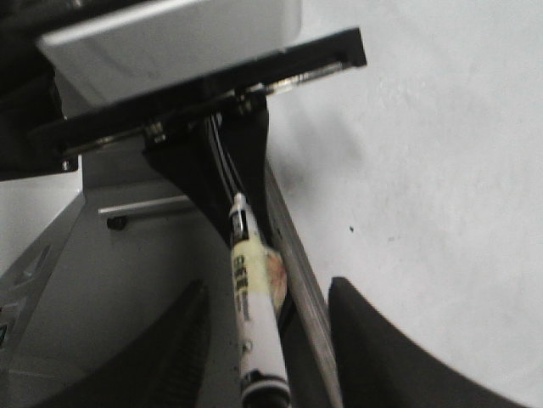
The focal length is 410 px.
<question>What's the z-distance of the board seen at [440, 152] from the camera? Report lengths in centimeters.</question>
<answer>25.3</answer>
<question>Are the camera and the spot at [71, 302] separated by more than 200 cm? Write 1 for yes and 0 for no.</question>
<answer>0</answer>
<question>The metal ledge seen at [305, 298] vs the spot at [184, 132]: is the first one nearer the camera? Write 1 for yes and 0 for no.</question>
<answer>0</answer>
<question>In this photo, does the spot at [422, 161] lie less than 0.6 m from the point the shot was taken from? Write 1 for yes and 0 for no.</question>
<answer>1</answer>
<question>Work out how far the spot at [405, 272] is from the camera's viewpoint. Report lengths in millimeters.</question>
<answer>243</answer>
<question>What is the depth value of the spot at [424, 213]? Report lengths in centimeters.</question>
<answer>24.6</answer>
